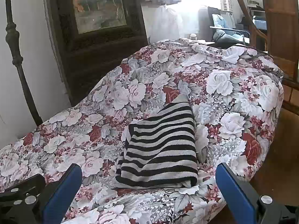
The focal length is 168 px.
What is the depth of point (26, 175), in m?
0.437
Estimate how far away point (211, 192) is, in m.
0.267
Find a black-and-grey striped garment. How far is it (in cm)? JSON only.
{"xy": [162, 150], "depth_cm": 36.3}
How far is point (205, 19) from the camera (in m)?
1.534
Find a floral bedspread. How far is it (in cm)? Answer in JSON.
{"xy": [224, 85], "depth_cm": 40.8}
